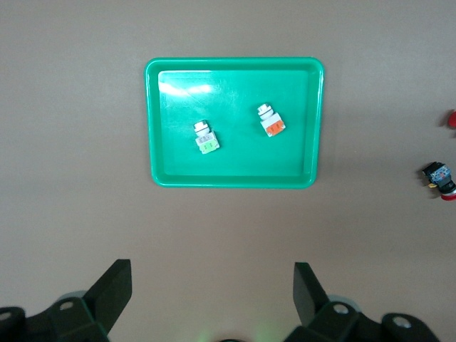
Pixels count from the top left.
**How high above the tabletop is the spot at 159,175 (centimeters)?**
1.6 centimetres.

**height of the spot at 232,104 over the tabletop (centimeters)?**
0.0 centimetres.

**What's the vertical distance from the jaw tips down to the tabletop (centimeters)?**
42.8 centimetres.

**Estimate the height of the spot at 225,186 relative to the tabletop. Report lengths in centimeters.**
2.4 centimetres.

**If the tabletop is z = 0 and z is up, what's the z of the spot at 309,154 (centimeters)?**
1.5 centimetres.

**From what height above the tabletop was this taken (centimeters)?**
56.9 centimetres.

